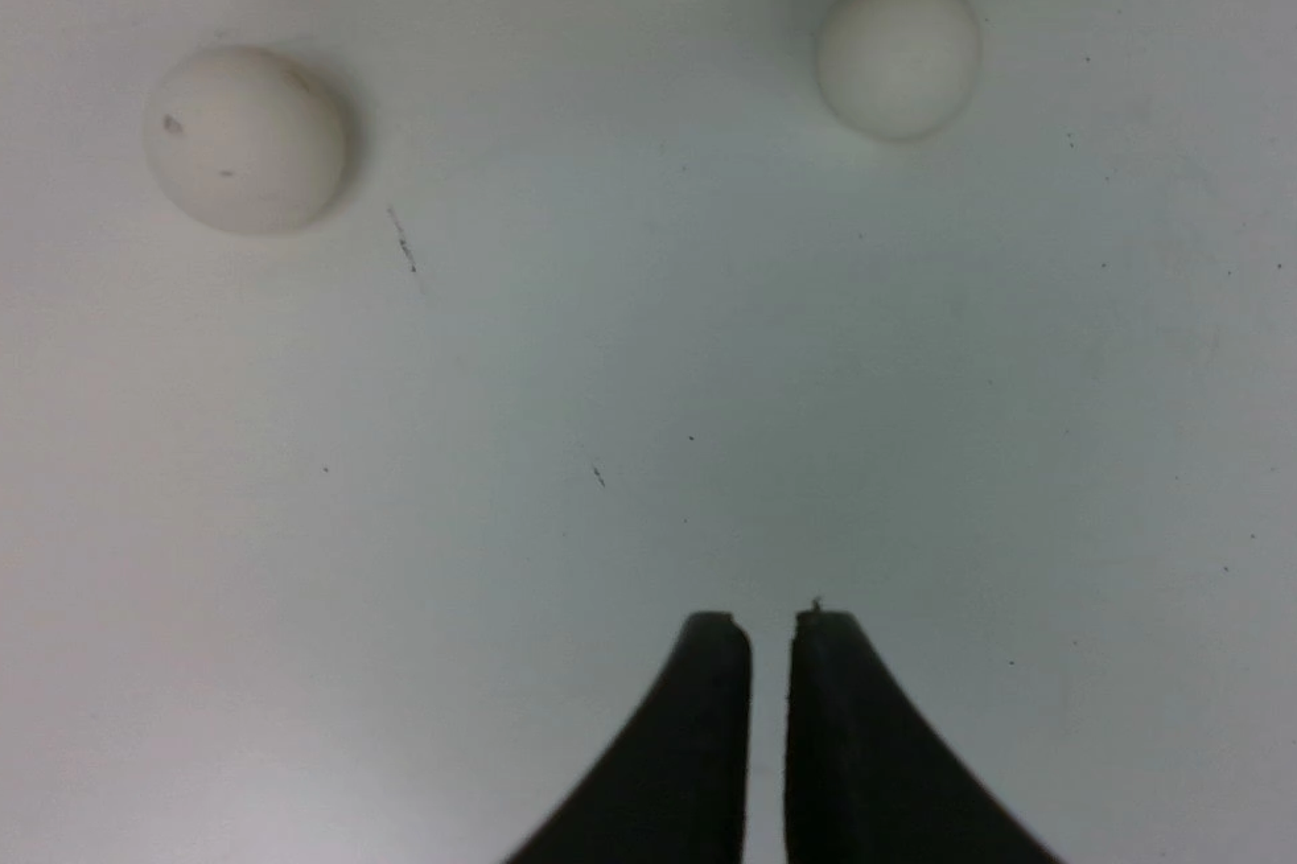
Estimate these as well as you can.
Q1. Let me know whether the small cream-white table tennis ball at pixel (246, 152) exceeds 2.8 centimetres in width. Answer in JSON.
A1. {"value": true}

